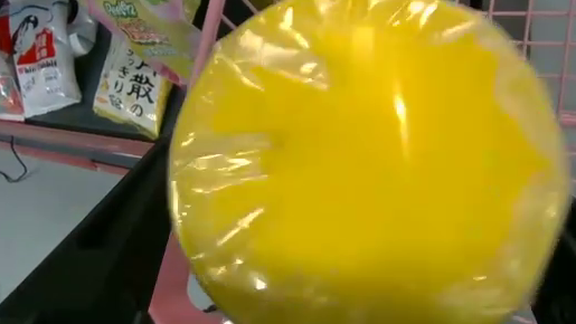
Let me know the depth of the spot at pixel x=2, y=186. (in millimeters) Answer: Around 1478 millimeters.
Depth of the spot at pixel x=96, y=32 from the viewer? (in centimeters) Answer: Approximately 58.0 centimeters.
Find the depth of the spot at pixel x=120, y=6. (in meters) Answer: About 0.318 meters.
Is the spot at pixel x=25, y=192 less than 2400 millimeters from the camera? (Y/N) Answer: Y.
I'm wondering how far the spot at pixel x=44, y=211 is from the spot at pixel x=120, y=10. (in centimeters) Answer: About 129.8 centimeters.
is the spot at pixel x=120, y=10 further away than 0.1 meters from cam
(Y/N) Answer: Y.
